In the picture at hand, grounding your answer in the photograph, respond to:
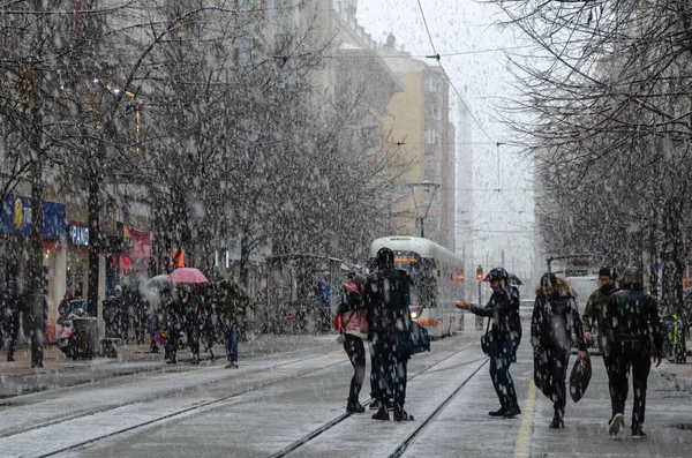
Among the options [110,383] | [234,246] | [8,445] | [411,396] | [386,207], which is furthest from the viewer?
[386,207]

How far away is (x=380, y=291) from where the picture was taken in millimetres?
13102

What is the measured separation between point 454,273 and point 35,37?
2793cm

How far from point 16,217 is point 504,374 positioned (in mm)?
20940

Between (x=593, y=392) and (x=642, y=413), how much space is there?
6162 millimetres

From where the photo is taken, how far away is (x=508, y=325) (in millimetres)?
13117

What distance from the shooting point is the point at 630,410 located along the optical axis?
15.1 meters

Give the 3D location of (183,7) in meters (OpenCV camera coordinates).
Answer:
(-4.21, -5.75, 32.06)

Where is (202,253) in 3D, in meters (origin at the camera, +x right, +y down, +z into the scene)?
(-4.18, 0.71, 35.94)

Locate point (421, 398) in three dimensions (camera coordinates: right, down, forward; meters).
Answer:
(1.01, 2.27, 16.48)

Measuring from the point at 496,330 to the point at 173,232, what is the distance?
21898mm

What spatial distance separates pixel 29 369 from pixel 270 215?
2101 cm

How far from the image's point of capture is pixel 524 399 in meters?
16.5

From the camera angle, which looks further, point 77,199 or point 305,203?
point 305,203

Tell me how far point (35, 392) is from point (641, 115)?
10.1 m

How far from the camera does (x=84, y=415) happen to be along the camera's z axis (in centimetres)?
1412

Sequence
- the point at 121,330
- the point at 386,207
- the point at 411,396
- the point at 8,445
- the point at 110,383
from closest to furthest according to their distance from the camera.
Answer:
1. the point at 8,445
2. the point at 411,396
3. the point at 110,383
4. the point at 121,330
5. the point at 386,207

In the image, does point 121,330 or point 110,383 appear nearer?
point 110,383

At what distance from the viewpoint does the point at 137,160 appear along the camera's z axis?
1209 inches

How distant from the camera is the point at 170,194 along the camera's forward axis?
33.8 meters

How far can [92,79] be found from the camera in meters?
19.6

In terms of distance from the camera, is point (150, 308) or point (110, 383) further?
point (150, 308)

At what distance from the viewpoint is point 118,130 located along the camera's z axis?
2481 cm
